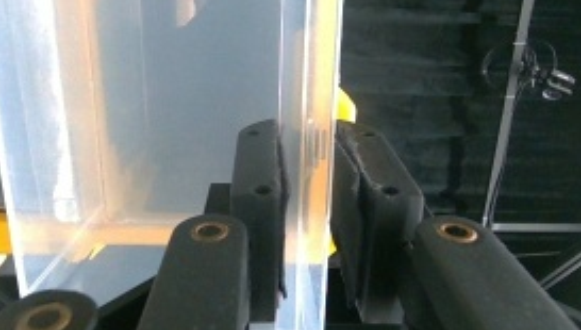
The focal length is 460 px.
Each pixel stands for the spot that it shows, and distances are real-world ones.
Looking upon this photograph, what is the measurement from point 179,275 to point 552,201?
258.5 cm

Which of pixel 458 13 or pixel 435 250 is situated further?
pixel 458 13

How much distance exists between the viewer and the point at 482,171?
2228mm

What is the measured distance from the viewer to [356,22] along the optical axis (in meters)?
1.990

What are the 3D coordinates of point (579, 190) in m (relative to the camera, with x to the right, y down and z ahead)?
(1.392, 0.121, 2.289)

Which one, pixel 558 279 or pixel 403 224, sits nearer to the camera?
pixel 403 224

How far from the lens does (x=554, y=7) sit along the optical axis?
1977 mm

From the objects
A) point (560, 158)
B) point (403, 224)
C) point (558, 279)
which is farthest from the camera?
point (560, 158)

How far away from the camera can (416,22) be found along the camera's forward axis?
6.541ft

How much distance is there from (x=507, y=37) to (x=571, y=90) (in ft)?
1.112

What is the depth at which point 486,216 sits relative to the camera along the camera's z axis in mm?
2277

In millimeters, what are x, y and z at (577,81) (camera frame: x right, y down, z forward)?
(1232, -359, 2023)

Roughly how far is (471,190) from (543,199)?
14.43 inches

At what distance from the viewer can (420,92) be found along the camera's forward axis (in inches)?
82.27

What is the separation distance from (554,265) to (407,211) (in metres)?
1.533

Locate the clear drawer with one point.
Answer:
(139, 54)

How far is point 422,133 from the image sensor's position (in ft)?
7.068

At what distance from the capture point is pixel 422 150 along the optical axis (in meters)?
2.187
